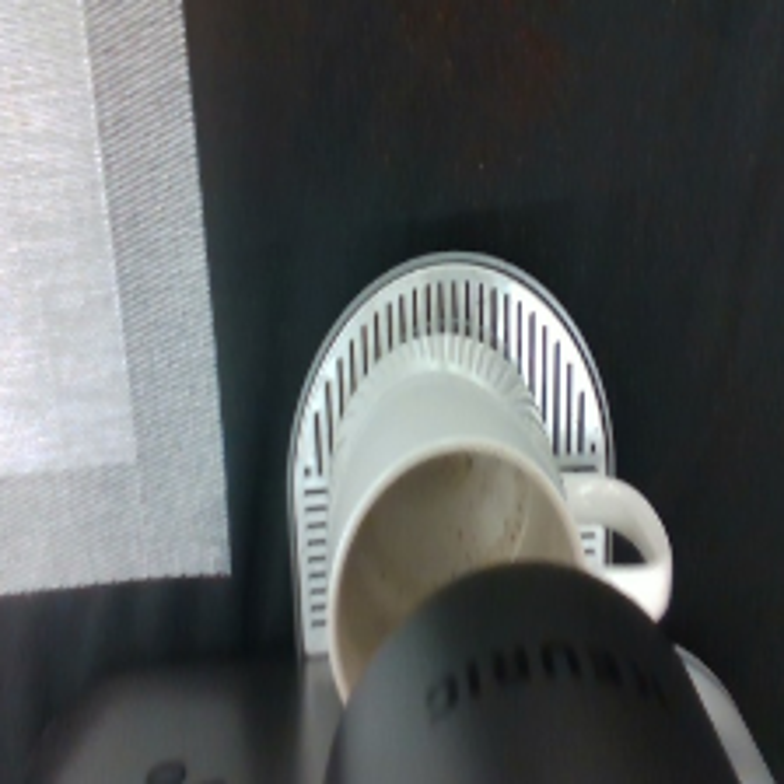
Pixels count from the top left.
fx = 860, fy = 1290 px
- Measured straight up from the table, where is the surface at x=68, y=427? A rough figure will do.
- 0 in.
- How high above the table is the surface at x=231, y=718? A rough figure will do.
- 2 in.
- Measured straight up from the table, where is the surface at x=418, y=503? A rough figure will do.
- 1 in.
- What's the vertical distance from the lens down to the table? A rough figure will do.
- 15 in.
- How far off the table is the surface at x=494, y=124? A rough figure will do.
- 0 in.
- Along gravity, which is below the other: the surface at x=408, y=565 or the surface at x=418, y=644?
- The surface at x=408, y=565.
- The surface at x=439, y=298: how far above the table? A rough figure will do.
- 1 in.
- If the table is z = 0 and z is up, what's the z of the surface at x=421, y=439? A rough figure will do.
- 4 in.
